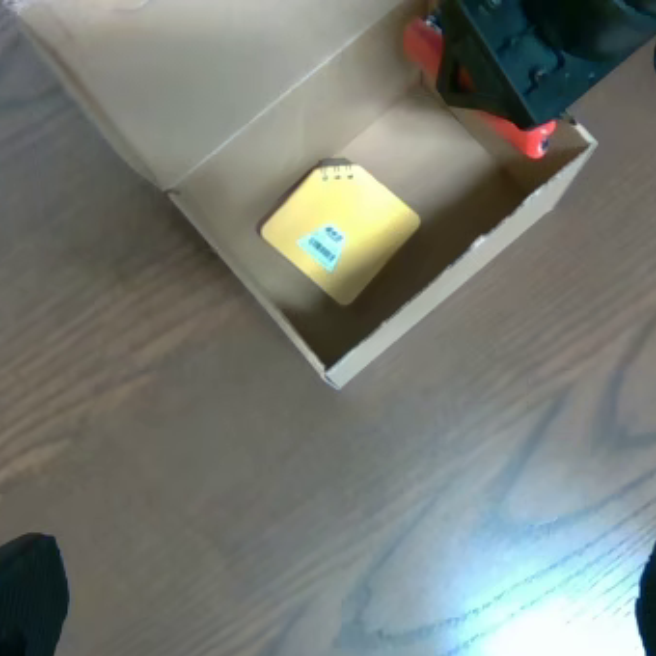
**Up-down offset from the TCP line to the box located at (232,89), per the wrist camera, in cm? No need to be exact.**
5 centimeters up.

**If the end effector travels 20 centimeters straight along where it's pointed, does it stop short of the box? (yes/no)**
yes

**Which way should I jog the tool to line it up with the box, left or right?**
Left!

